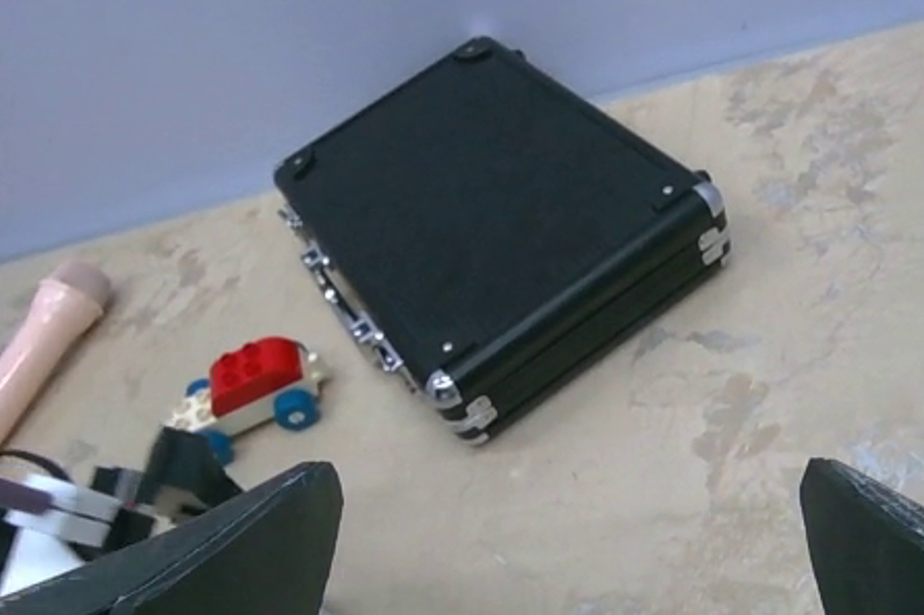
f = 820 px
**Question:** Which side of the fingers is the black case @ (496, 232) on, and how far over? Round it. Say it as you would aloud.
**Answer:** five centimetres left

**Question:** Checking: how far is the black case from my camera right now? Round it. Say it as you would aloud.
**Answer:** fifty centimetres

